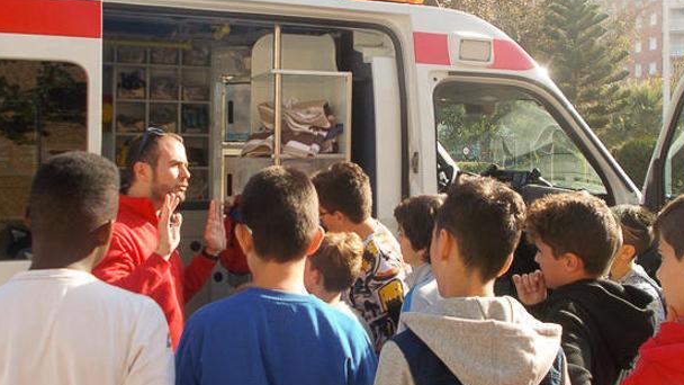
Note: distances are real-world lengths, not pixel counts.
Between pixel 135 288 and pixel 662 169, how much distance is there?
3591 millimetres

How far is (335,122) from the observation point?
4813 millimetres

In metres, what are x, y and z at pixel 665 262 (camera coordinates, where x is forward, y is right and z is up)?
(2.09, 0.83, -0.18)

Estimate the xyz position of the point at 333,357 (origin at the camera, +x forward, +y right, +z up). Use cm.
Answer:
(210, -2, -42)

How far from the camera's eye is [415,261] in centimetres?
342

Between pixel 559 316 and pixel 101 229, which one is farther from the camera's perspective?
pixel 559 316

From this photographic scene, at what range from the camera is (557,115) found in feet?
15.9

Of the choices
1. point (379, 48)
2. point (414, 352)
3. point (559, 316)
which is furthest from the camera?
point (379, 48)

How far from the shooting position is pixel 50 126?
11.4ft

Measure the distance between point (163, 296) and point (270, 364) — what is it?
1127mm

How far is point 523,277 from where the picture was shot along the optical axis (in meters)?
2.80

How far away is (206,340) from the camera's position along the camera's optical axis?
2.09 m

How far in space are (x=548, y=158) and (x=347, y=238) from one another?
2582 millimetres

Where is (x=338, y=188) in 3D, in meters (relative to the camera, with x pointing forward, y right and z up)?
(3.51, -0.02, 0.02)

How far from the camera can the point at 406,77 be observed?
14.4ft

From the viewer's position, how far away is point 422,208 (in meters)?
3.35

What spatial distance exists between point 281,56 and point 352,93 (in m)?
0.46

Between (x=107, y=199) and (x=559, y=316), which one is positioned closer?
(x=107, y=199)

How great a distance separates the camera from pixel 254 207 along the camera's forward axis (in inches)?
86.9

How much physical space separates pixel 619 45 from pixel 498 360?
46131mm

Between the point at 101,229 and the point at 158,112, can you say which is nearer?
the point at 101,229

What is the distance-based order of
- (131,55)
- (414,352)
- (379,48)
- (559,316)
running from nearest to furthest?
(414,352), (559,316), (379,48), (131,55)

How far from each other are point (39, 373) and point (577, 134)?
12.2ft
